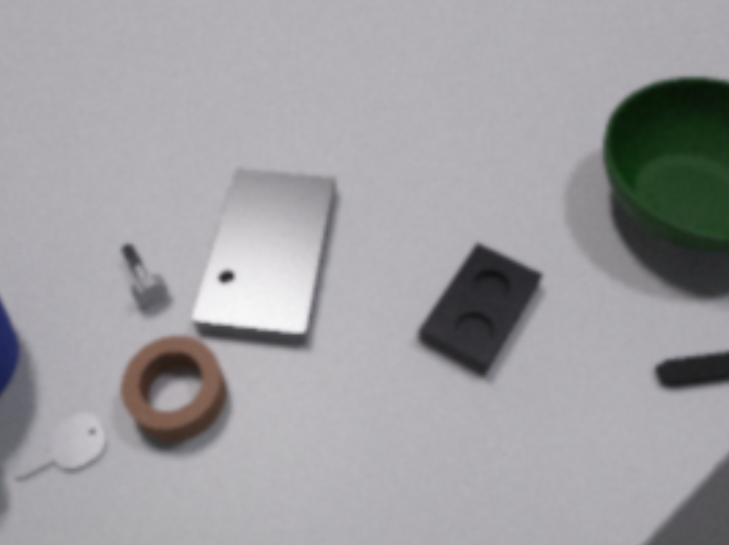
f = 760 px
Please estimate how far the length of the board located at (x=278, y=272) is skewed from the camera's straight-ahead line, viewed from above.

approximately 10 degrees

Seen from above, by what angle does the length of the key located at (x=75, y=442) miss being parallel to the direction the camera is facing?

approximately 60 degrees

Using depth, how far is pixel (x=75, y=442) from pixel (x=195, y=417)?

approximately 6.6 centimetres

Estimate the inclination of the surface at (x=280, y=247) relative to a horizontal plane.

approximately 0 degrees

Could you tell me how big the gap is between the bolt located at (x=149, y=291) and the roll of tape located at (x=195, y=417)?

approximately 3.2 centimetres

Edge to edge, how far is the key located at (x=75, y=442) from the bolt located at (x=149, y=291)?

approximately 6.3 centimetres

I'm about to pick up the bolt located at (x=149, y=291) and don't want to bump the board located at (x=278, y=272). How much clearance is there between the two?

approximately 2.0 centimetres

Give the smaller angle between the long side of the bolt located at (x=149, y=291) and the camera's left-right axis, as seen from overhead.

approximately 58 degrees

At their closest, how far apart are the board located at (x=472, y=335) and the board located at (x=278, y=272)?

approximately 5.8 centimetres

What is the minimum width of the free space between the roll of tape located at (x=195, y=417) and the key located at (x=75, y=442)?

approximately 1.6 centimetres

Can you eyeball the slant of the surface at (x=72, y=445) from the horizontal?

approximately 0 degrees

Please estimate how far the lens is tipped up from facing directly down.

approximately 31 degrees

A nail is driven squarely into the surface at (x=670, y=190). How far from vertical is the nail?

approximately 0 degrees

